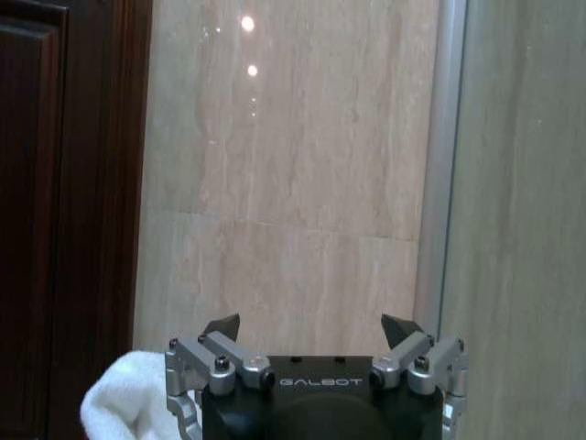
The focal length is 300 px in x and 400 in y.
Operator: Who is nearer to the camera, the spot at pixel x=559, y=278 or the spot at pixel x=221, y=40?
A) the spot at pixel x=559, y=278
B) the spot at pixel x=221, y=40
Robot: B
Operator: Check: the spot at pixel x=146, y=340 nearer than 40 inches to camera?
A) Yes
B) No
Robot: A
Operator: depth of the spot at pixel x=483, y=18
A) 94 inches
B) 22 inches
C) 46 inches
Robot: B
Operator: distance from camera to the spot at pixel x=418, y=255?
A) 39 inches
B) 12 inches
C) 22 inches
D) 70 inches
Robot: C
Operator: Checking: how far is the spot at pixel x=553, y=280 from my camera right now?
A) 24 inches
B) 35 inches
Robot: A
